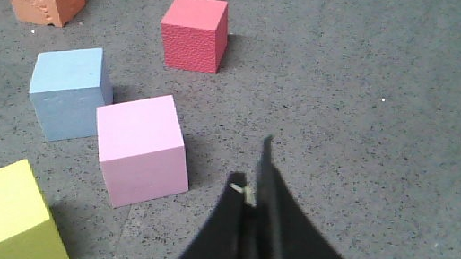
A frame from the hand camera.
Input: Would pushing the yellow cube near (13, 246) to the right, as seen from the camera, move it toward the pink cube near (140, 141)?
Options: yes | no
Output: yes
Input: If the image's left-right axis were reversed, which side of the yellow cube near (13, 246) would the pink cube near (140, 141) be on: left or right?
Options: left | right
Output: left
Input: Using top-left origin pixel coordinates, which of the yellow cube near (13, 246) or the pink cube near (140, 141) has the minimum vertical coordinate?
Options: the yellow cube | the pink cube
Output: the pink cube
